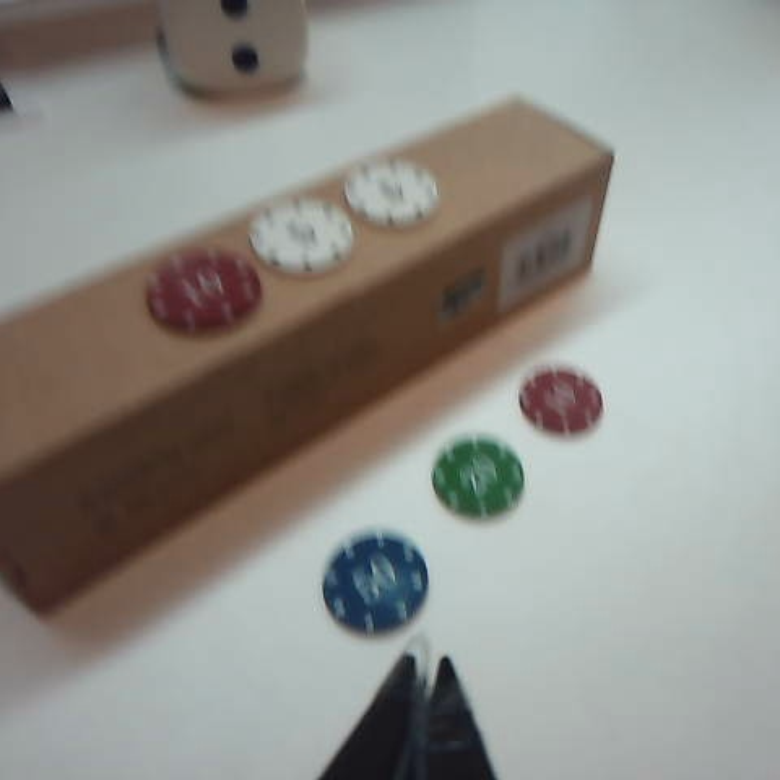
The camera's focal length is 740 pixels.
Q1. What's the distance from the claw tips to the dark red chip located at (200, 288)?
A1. around 21.0 centimetres

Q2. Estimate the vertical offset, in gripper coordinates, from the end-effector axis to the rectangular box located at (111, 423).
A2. down by 4.1 centimetres

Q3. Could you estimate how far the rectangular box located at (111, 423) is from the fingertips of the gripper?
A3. around 17.7 centimetres

